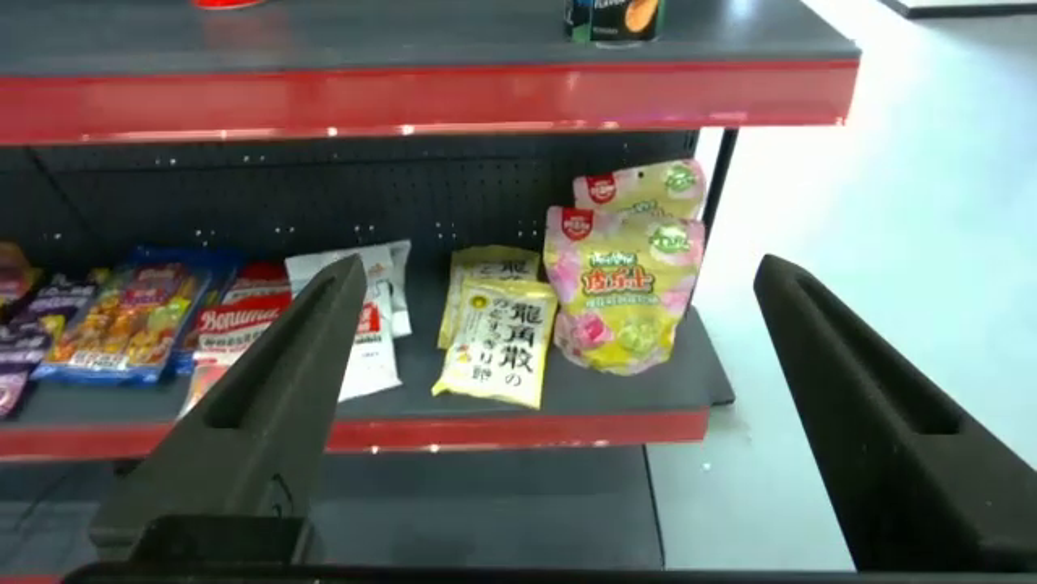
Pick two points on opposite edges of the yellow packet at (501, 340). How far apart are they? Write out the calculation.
Actual size ≈ 11.7 cm
Endpoints: (455, 333), (546, 348)
Size in pixels = √((546 − 455)² + (348 − 333)²) = 92 px
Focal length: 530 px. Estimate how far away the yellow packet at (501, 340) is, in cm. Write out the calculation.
Distance = focal length × actual size ÷ size in pixels = 530 × 11.7 ÷ 92 = 67.4 cm
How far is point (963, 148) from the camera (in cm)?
191.3
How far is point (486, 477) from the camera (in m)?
1.00
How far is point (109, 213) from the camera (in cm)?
77.1
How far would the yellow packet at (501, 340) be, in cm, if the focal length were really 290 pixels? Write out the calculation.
Distance = focal length × actual size ÷ size in pixels = 290 × 11.7 ÷ 92 = 36.9 cm
